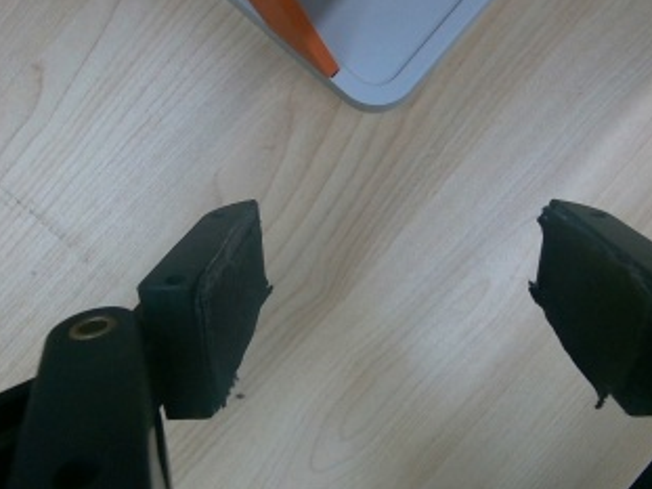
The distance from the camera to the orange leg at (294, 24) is 0.18 m.
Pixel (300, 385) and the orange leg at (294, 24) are 0.16 m apart.
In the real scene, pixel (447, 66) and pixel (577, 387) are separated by 0.17 m, point to point.
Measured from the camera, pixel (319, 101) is 0.22 m away.
